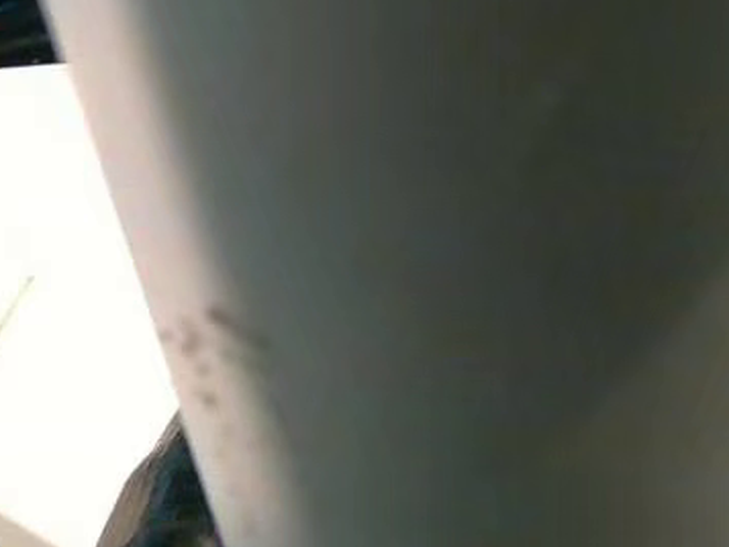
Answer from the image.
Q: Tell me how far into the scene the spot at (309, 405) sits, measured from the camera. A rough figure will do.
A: 6 centimeters
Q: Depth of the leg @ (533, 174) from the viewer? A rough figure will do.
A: 4 centimeters
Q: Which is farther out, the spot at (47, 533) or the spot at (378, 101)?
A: the spot at (47, 533)
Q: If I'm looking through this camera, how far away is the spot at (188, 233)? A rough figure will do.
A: 5 centimeters
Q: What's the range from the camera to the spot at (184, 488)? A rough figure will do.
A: 7 centimeters
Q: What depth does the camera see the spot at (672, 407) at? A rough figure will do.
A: 5 centimeters
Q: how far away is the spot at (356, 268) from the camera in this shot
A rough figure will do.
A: 5 centimeters
